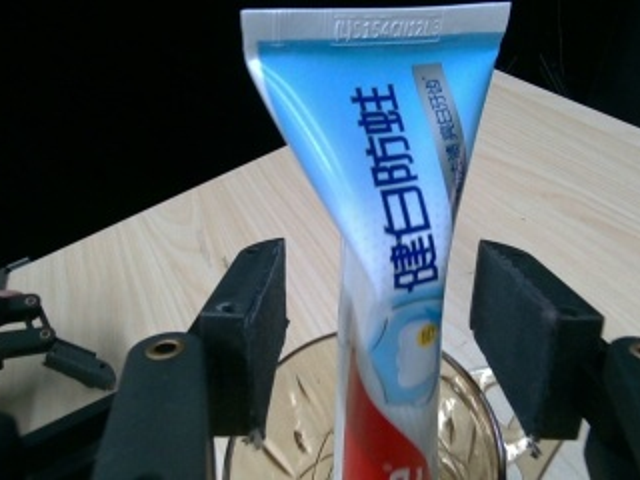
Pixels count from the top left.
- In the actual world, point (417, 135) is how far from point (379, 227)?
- 0.9 inches
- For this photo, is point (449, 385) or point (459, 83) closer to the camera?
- Point (459, 83) is nearer the lens.
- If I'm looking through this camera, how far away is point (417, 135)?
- About 3.8 inches from the camera.
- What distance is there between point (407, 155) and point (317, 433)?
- Best guess: 3.8 inches.
